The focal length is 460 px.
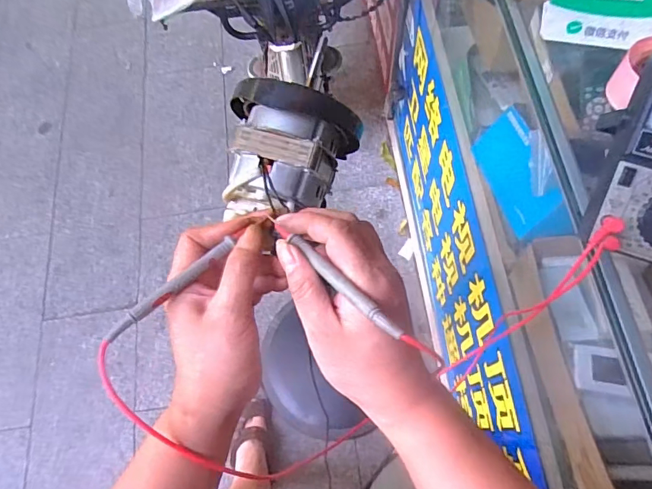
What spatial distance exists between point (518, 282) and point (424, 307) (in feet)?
2.59

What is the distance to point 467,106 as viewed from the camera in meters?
0.84

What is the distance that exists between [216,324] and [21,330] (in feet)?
4.72

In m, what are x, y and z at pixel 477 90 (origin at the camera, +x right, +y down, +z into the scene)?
(0.279, -0.283, 0.849)

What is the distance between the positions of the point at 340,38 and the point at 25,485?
186.9 cm

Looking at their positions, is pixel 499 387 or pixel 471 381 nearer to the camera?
pixel 499 387

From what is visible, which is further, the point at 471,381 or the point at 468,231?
the point at 471,381

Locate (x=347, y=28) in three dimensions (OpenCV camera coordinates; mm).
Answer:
(86, -882, 1888)

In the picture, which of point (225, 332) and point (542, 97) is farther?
point (542, 97)

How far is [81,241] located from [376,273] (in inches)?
59.73

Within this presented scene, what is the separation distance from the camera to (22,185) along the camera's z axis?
168.0 cm

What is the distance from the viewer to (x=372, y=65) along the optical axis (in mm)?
1879

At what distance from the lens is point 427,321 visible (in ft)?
4.70

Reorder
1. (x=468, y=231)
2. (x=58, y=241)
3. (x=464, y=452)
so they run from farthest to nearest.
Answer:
1. (x=58, y=241)
2. (x=468, y=231)
3. (x=464, y=452)

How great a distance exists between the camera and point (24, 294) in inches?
58.19

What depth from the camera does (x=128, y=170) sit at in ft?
5.48

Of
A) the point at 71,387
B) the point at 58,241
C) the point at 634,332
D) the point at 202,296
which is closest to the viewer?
the point at 202,296

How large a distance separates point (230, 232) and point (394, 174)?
1.33 meters

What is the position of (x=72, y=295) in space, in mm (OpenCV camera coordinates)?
(-804, 161, 1467)

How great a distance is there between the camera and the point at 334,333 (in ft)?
1.00

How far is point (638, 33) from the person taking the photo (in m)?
0.50

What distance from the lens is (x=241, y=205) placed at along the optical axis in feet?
1.28

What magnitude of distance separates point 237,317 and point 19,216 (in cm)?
166.0
